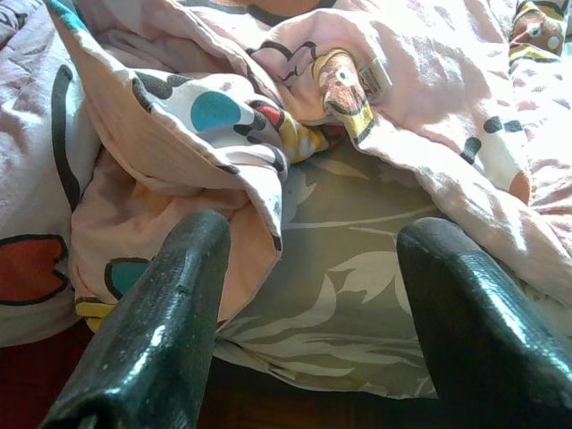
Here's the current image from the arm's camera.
distance from camera to pixel [446, 51]:
239 millimeters
farther target (pixel [561, 250], pixel [443, 258]):
Pixel [561, 250]
estimated depth of pixel [170, 210]:
218 millimeters
